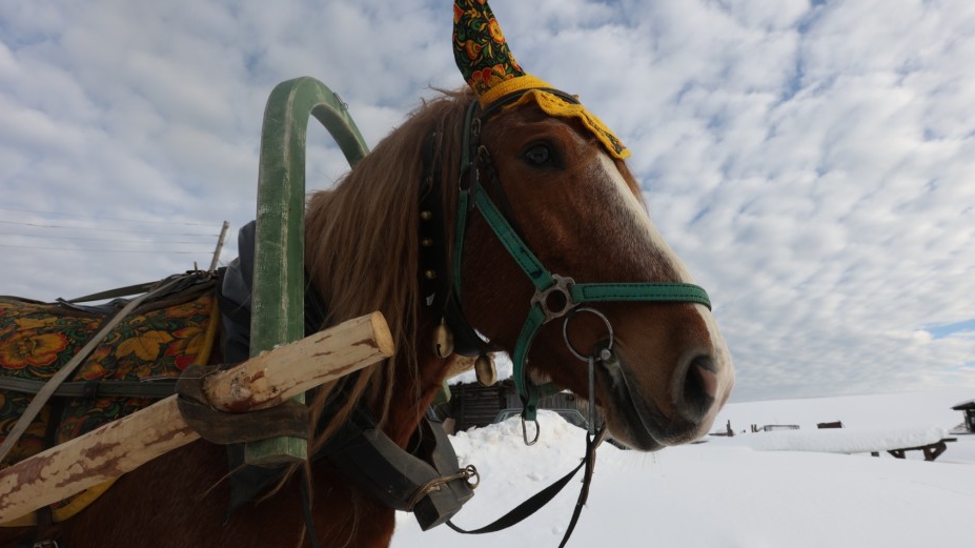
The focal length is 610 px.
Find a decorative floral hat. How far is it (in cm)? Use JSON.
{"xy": [505, 69], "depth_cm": 92.4}
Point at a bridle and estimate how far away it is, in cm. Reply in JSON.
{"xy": [473, 345], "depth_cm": 87.4}
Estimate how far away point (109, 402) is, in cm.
74.9
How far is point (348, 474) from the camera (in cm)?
76.8
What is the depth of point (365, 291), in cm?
79.3
